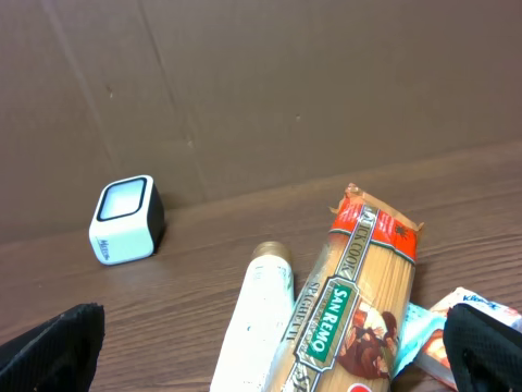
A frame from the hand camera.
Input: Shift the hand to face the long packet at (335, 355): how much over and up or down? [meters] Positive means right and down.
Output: (0.041, 0.119)
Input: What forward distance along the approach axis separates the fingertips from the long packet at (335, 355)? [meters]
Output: 0.093
